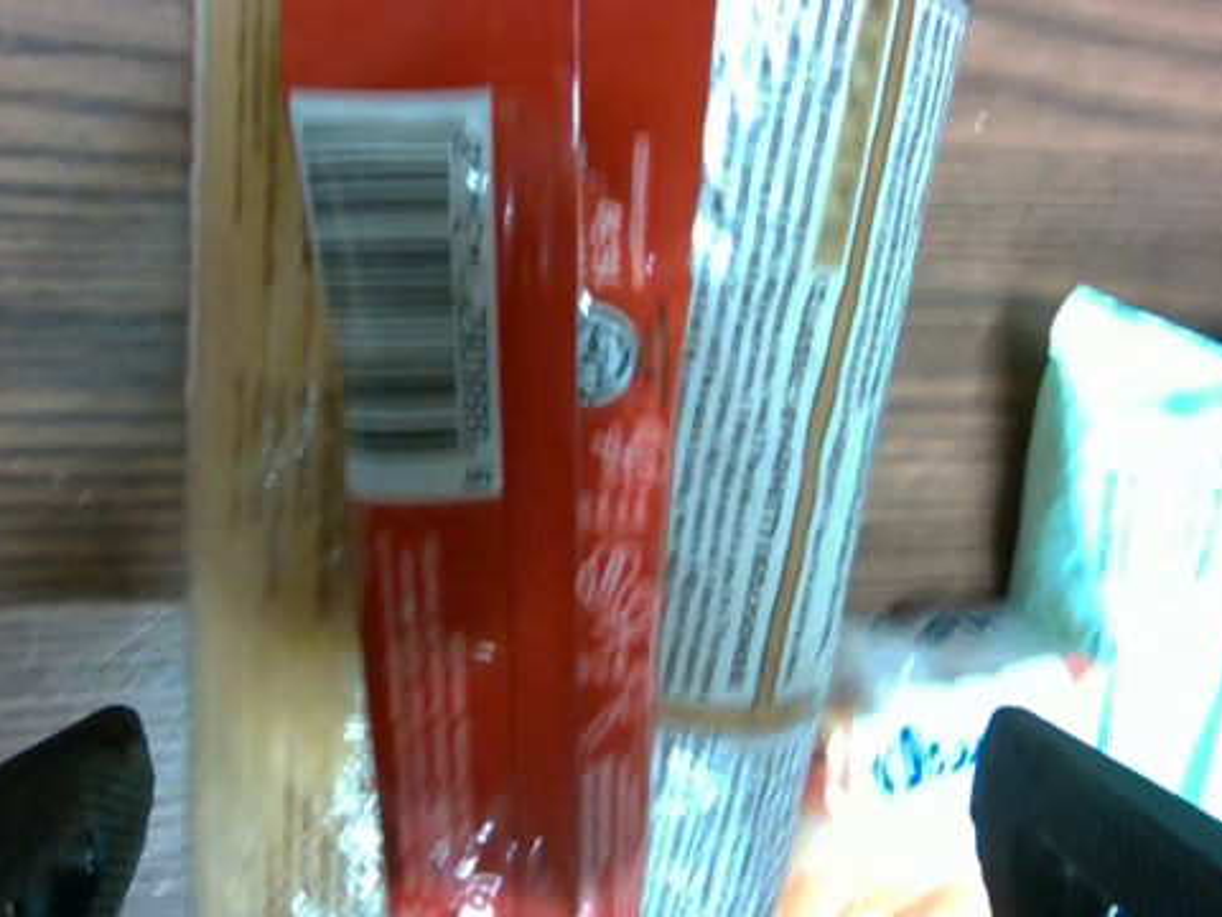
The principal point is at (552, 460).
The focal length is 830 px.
Question: Report x, y, z in centimetres for the white barcode label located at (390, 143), relative to the camera, with axes x right, y down, z forward.
Answer: [-1.2, -2.5, 6.5]

Question: Compute the position of the red snack packet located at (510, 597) relative to the camera in centimetres. Axis convention: x right, y down, z forward.
Answer: [-0.4, 1.2, 7.5]

